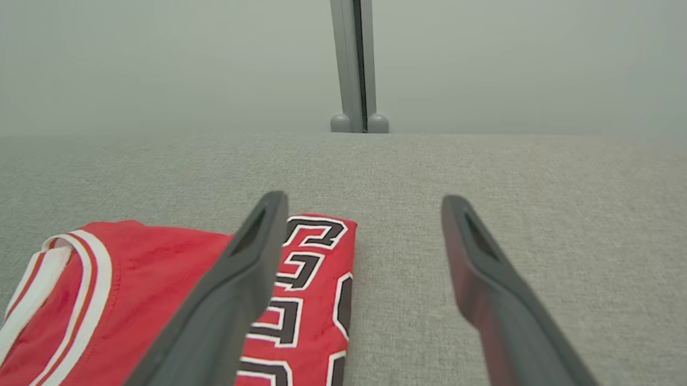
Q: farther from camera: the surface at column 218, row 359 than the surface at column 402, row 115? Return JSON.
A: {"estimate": false}
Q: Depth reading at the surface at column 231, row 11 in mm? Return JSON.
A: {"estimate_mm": 658}
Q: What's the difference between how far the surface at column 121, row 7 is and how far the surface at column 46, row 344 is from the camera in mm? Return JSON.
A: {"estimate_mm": 467}
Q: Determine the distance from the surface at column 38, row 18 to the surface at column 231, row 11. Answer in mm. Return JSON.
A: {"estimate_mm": 388}
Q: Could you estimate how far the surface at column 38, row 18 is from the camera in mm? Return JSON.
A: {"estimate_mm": 735}
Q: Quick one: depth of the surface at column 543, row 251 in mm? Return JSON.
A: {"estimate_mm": 269}
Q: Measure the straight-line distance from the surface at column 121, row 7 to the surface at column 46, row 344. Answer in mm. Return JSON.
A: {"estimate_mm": 659}
